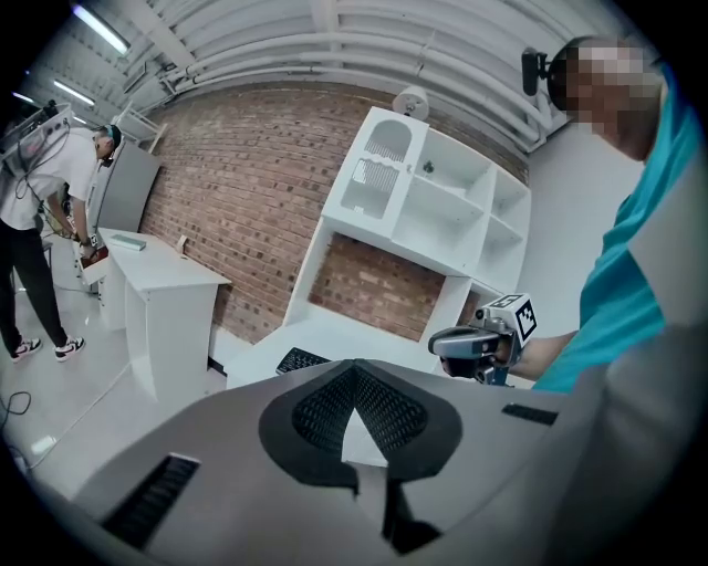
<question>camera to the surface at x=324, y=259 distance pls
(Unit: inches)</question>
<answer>Looks like 38.0 inches.</answer>
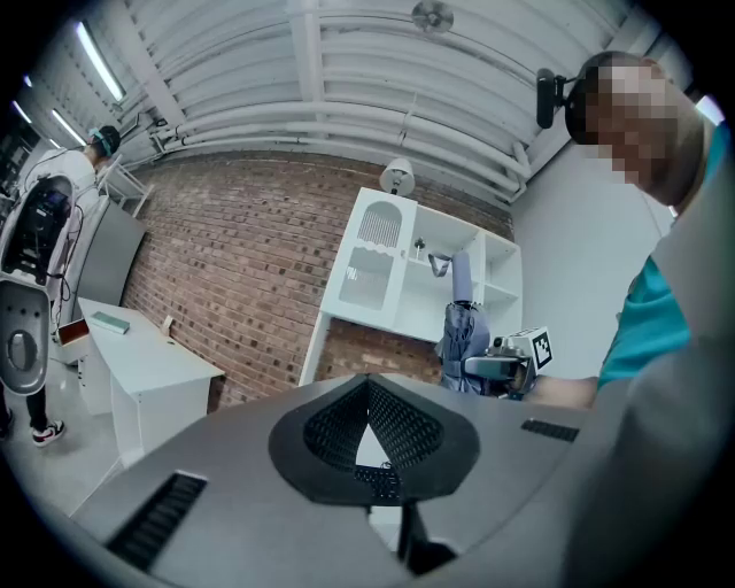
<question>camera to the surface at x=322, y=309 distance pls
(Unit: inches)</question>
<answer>Looks like 25.8 inches.</answer>
